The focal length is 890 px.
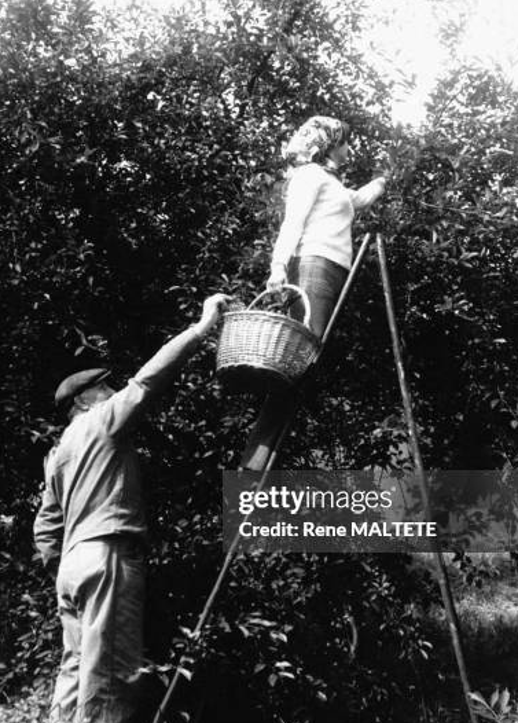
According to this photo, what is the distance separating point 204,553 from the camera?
15.7 feet

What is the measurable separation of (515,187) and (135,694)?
4011 millimetres

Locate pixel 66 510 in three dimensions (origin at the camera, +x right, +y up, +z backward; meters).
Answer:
(-0.86, -0.67, -4.01)

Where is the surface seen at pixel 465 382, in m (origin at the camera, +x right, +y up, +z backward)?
(1.35, -0.14, -5.85)

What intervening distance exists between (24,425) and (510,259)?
331 cm

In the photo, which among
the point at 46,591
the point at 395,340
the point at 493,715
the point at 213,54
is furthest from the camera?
the point at 213,54

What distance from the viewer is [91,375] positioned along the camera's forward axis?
417 cm

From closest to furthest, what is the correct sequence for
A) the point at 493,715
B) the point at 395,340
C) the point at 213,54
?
the point at 493,715, the point at 395,340, the point at 213,54

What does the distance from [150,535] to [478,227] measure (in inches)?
104

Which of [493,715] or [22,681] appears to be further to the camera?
[22,681]

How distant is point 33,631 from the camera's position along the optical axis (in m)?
4.92

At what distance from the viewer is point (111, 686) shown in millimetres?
3699

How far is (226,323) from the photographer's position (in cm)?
395

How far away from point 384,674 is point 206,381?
2074 millimetres

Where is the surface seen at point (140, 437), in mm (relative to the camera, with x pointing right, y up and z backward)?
(-683, -441, -5161)

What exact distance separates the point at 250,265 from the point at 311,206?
33.3 inches

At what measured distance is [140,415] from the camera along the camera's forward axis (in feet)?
12.8

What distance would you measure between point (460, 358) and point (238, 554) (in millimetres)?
2113

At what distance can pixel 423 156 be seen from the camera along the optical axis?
18.2ft

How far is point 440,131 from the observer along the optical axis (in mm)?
5789

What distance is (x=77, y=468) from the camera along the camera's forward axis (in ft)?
12.9

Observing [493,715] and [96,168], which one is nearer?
[493,715]

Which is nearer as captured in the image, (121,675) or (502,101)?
(121,675)
